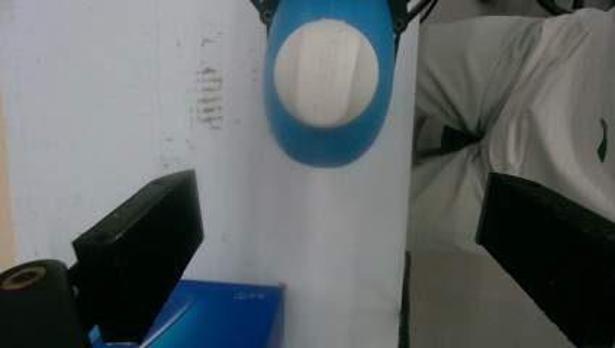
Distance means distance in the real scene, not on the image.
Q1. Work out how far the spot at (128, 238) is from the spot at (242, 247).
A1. Approx. 33.5 cm

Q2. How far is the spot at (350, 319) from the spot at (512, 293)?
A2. Approx. 94.5 cm

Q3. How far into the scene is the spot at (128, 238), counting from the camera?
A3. Approx. 6.6 cm

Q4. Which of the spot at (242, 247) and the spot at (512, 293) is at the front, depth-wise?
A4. The spot at (242, 247)

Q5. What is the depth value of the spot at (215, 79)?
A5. Approx. 36.8 cm

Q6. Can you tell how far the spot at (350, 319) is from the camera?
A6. Approx. 39.3 cm

